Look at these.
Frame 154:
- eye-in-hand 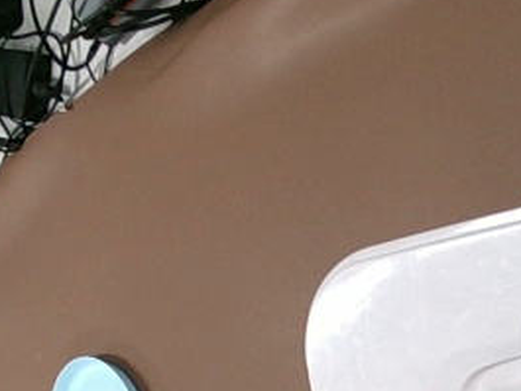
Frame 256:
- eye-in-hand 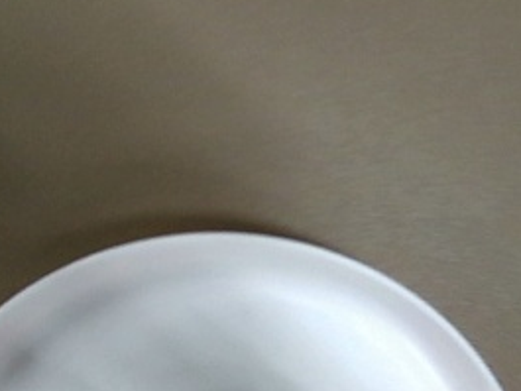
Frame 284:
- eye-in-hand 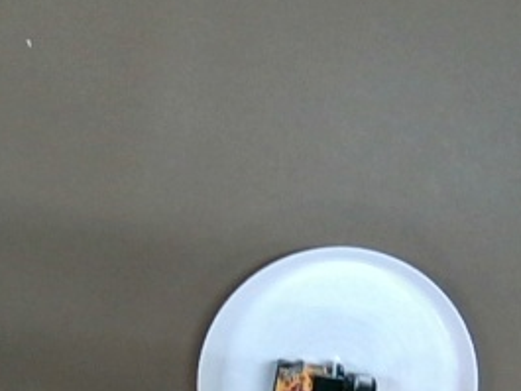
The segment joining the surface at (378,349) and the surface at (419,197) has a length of 10 centimetres.
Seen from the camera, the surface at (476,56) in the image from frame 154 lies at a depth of 56 centimetres.
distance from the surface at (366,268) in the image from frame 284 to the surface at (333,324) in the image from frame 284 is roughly 4 centimetres
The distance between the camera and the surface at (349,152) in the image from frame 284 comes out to 50 centimetres.
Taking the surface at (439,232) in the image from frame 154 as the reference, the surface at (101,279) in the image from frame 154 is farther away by 45 centimetres.
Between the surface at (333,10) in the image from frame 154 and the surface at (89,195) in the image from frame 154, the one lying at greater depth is the surface at (89,195) in the image from frame 154.
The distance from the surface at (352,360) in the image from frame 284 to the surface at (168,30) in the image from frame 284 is 25 centimetres.
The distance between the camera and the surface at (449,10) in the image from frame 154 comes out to 58 centimetres.
